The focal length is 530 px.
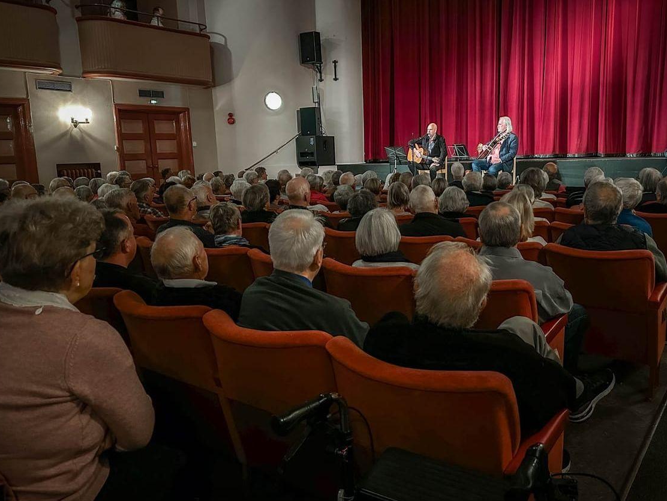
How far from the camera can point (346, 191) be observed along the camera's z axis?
501 centimetres

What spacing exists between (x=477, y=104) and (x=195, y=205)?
8.65 meters

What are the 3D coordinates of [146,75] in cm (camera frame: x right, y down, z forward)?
(-388, -362, 1098)

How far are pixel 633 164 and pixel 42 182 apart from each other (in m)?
10.7

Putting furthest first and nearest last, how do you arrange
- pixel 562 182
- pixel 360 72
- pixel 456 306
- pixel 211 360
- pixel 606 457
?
pixel 360 72 → pixel 562 182 → pixel 606 457 → pixel 211 360 → pixel 456 306

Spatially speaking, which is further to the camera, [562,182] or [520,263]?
[562,182]

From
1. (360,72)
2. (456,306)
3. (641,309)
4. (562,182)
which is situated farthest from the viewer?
(360,72)

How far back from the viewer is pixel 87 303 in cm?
223

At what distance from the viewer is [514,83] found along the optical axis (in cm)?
1036

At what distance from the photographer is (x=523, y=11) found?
1003 cm

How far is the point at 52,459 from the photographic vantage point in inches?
46.7

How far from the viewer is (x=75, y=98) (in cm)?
1069

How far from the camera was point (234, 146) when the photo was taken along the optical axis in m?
12.5

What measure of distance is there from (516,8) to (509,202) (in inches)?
350

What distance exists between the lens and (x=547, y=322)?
6.96ft

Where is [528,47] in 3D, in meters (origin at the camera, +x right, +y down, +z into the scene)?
(3.76, -3.91, 10.06)

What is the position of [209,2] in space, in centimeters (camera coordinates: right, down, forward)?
(-284, -569, 1213)

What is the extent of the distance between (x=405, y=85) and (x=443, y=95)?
3.12 feet

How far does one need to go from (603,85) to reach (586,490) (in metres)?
9.11

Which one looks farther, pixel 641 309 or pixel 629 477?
pixel 641 309

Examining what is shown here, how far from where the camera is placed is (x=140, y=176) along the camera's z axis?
465 inches

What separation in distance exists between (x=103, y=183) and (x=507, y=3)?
8.23 meters

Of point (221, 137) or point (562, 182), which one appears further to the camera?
point (221, 137)
